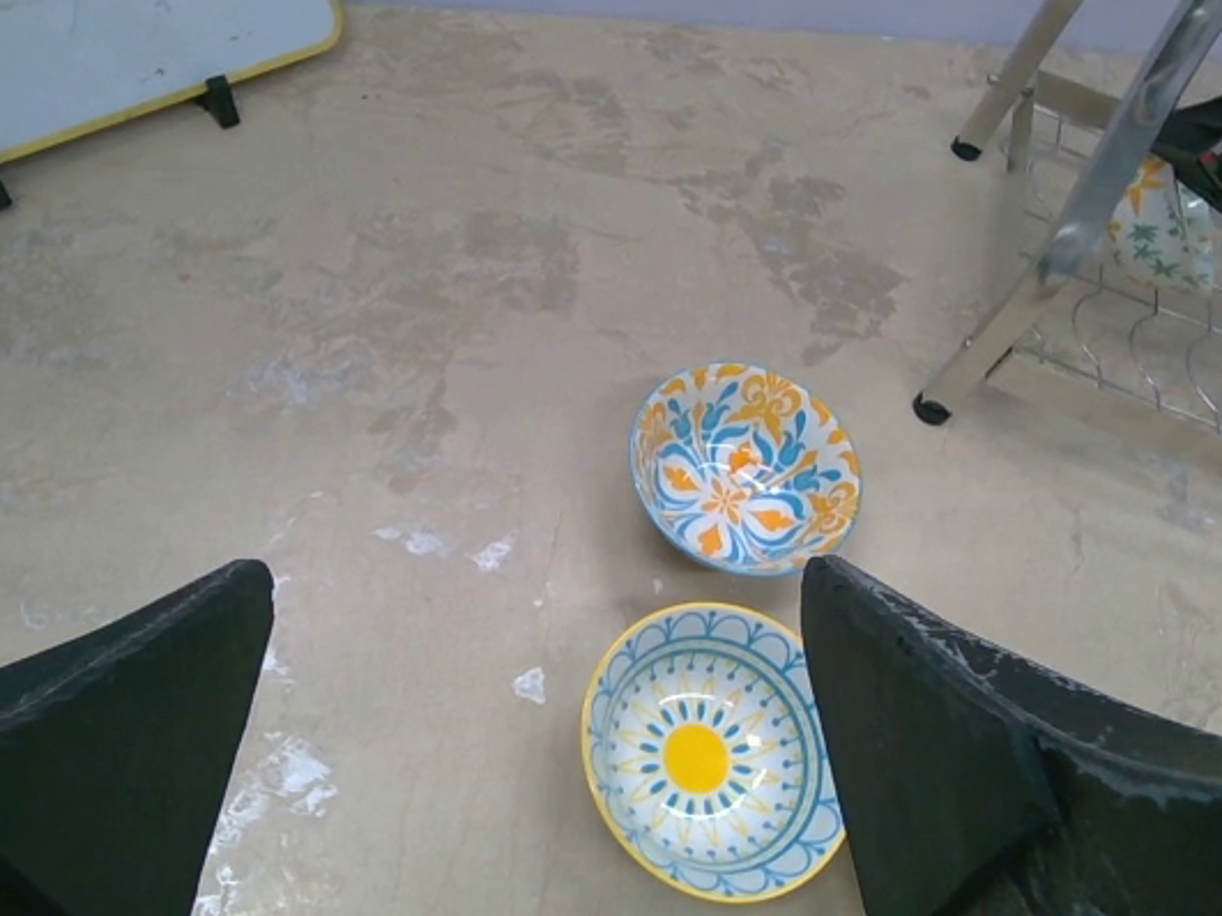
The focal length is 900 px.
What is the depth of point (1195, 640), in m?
0.502
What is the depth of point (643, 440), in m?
0.457
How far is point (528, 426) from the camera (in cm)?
50.6
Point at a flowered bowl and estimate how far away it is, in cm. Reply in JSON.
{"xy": [703, 739], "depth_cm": 41.8}
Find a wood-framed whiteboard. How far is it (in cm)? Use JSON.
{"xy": [28, 5], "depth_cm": 50.1}
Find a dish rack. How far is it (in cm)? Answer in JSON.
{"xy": [1200, 373], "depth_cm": 61.2}
